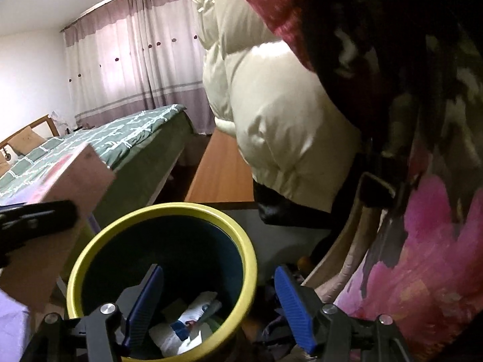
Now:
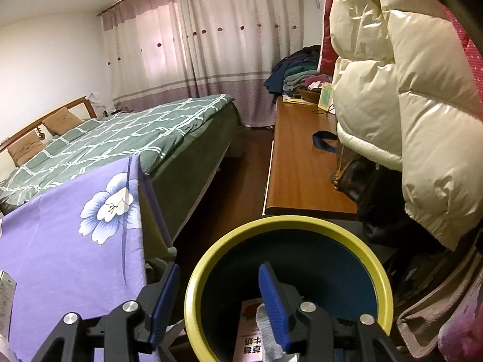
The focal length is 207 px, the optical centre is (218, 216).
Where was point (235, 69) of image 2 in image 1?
[189, 78]
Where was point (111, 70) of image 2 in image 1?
[73, 87]
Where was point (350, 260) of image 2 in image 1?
[225, 240]
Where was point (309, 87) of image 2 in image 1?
hidden
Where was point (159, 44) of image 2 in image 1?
[116, 59]
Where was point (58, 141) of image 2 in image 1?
[23, 161]
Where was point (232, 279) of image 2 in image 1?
[125, 265]
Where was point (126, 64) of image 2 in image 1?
[86, 80]
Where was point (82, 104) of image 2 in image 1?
[45, 123]
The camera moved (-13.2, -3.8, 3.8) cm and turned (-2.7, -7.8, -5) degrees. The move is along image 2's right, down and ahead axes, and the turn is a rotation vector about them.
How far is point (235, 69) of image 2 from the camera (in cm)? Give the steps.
Same point in image 1: (189, 78)
Lens distortion: too large to triangulate
Depth: about 214.1 cm
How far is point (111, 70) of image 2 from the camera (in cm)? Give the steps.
Same point in image 1: (73, 87)
Lens distortion: too large to triangulate
Depth: about 239.3 cm
